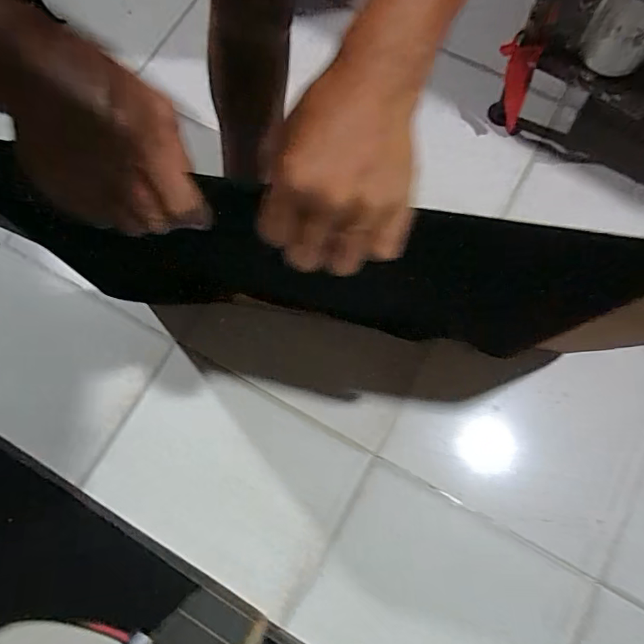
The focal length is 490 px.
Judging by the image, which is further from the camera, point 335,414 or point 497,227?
point 335,414

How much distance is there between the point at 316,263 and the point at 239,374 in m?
0.64

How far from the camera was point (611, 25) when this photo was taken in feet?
2.36

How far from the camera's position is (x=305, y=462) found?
82.7 centimetres

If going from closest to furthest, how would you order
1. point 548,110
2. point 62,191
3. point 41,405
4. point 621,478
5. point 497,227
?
point 62,191
point 497,227
point 621,478
point 41,405
point 548,110

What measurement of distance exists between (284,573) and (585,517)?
0.49 meters

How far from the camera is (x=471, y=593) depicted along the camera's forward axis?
783mm

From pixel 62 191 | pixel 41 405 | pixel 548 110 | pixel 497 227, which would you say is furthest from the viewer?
pixel 548 110

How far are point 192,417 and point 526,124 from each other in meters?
0.88

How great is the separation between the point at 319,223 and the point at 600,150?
3.131 feet

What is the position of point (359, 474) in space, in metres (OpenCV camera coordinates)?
(0.063, 0.254, 0.794)

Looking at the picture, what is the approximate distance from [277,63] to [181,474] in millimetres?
639

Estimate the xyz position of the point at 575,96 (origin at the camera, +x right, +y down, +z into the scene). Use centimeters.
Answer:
(51.5, -45.4, 97.7)

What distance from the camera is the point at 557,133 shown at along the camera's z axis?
3.287 ft

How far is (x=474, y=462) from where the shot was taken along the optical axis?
2.675 feet

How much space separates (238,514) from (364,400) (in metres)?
0.28

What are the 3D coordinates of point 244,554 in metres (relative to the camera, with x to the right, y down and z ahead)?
(-0.124, 0.378, 0.780)

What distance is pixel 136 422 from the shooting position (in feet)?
2.77

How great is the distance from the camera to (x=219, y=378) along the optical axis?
2.896 feet

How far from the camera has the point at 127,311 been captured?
2.950 feet

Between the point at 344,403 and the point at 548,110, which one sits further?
the point at 548,110

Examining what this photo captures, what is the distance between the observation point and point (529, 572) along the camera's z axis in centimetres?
76.1
